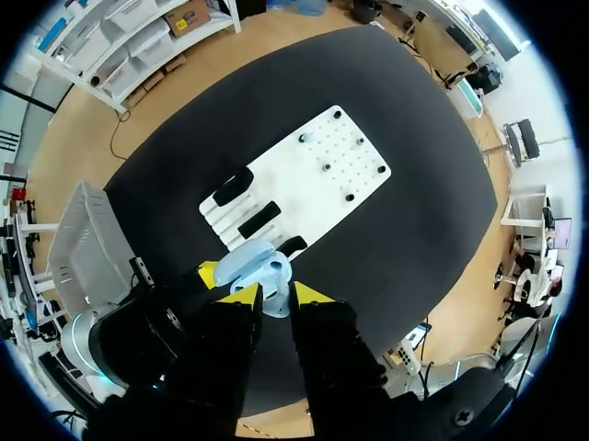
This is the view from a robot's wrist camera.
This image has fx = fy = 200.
### depth of the spot at pixel <329, 147>
0.298 m.

### What distance separates the spot at pixel <334, 294> from the camera?
0.307 m.

### What distance is the spot at pixel <274, 242> from the camera at?
0.296 m.

